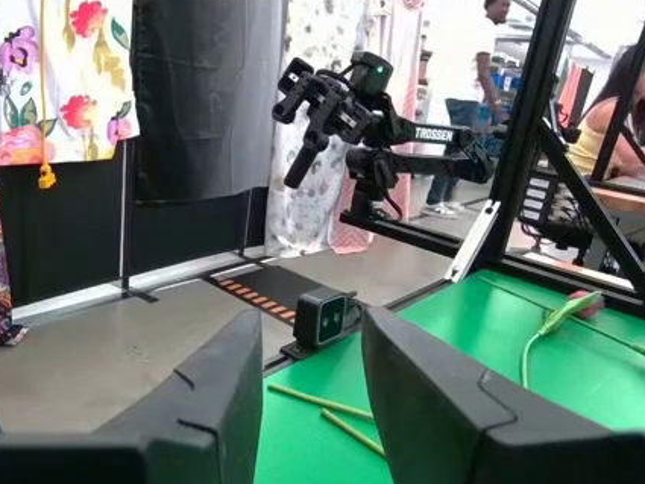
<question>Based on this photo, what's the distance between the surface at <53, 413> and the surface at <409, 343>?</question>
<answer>151.1 cm</answer>
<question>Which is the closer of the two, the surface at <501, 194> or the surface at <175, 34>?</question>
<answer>the surface at <501, 194></answer>
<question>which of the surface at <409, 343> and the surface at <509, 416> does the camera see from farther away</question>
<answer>the surface at <409, 343></answer>
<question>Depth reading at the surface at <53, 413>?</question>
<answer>129.5 cm</answer>
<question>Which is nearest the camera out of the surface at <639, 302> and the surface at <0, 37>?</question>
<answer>the surface at <639, 302></answer>
